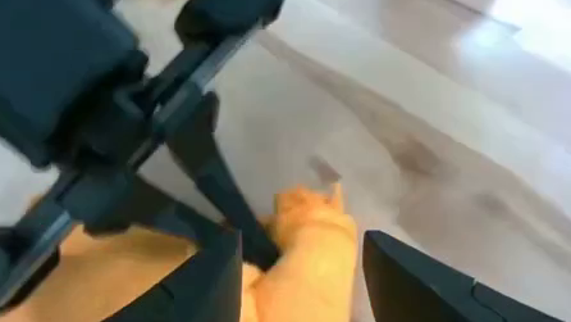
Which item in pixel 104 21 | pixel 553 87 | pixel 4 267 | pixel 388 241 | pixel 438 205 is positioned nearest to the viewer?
pixel 388 241

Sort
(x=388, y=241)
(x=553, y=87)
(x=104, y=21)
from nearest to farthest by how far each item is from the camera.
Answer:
(x=388, y=241) → (x=104, y=21) → (x=553, y=87)

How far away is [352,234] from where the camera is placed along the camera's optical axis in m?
0.193

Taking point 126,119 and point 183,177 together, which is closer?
point 126,119

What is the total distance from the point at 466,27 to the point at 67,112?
0.236m

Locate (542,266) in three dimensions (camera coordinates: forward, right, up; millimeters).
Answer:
(177, 109, -45)

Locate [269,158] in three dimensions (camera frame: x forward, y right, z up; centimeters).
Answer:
(23.6, -0.9, 0.1)

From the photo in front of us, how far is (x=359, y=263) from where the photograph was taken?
19.1 centimetres

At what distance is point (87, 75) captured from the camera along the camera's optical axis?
123mm

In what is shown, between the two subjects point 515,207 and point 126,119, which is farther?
point 515,207

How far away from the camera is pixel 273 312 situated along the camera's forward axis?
0.172 m

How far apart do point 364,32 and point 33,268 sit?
0.758 ft

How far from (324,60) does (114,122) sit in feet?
0.494

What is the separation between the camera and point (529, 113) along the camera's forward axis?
220mm

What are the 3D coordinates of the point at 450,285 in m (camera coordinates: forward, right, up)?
(0.072, 0.029, -0.022)

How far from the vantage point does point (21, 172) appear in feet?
0.879

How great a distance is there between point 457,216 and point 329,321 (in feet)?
0.259

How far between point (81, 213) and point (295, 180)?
106 millimetres

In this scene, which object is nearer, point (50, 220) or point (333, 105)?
point (50, 220)

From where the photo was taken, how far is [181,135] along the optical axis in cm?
17.5

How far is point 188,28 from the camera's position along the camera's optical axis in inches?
7.43

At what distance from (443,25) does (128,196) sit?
21.7cm

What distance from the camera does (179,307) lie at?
0.065 meters
